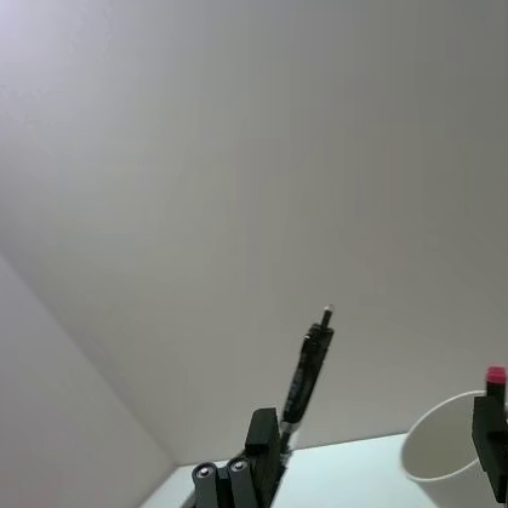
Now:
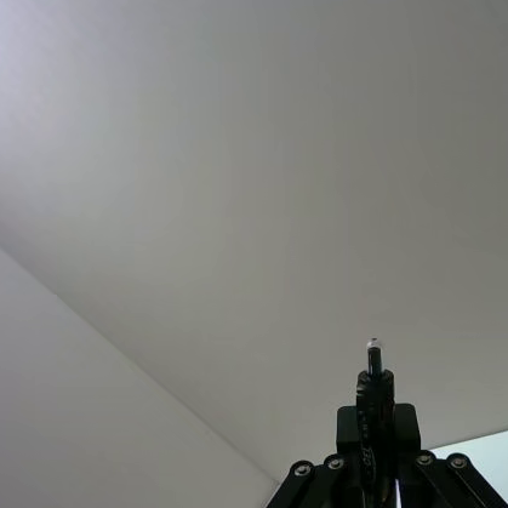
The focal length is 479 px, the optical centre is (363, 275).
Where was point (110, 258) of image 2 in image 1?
[63, 216]
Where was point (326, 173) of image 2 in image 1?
[292, 187]
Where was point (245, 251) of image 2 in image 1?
[202, 236]
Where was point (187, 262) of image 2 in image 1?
[142, 235]
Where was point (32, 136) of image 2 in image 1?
[20, 87]
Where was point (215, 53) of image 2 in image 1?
[223, 69]
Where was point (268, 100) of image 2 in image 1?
[258, 117]
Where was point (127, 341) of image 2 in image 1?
[53, 299]
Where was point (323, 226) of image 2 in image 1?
[278, 229]
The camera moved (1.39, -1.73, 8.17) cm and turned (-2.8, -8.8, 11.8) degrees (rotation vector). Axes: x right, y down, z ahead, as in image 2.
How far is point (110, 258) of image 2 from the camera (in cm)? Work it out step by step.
Same point in image 1: (63, 216)
Lens distortion: small
Without the rotation = (63, 216) rotated by (2.8, 8.8, -11.8) degrees = (148, 249)
Shift in x = 148 − 110 = 38 px
Pixels from centre = 148 − 363 = -215 px
Depth = (focal length × move right − pixels from centre × move ahead) ÷ shift = (479 × 1.39 − (-215) × 8.17) ÷ 38 = (665.81 − (-1756.55)) ÷ 38 = 2422.36 ÷ 38 = 63.7 cm
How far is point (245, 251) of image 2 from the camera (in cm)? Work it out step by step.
Same point in image 1: (202, 236)
Lens distortion: small
Without the rotation = (202, 236) rotated by (2.8, 8.8, -11.8) degrees = (273, 240)
Shift in x = 273 − 245 = 28 px
Pixels from centre = 273 − 363 = -90 px
Depth = (focal length × move right − pixels from centre × move ahead) ÷ shift = (479 × 1.39 − (-90) × 8.17) ÷ 28 = (665.81 − (-735.3)) ÷ 28 = 1401.11 ÷ 28 = 50.0 cm
